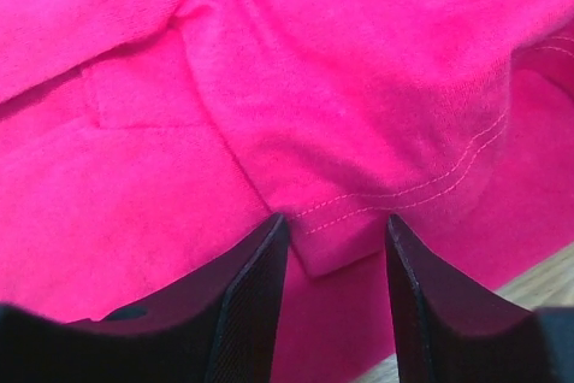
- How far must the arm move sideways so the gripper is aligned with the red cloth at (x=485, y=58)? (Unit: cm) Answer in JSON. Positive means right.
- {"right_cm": 4}
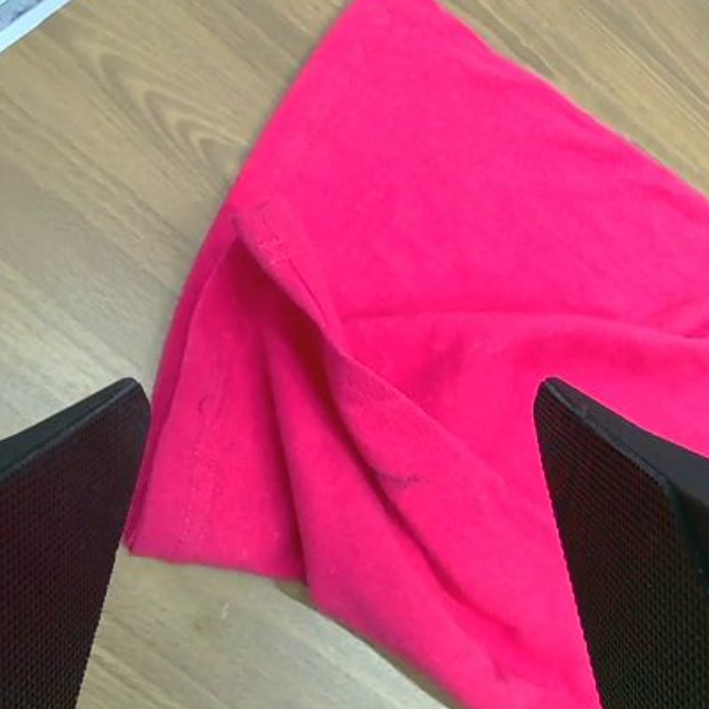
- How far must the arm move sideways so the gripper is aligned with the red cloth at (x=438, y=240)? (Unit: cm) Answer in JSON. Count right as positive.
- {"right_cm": 4}
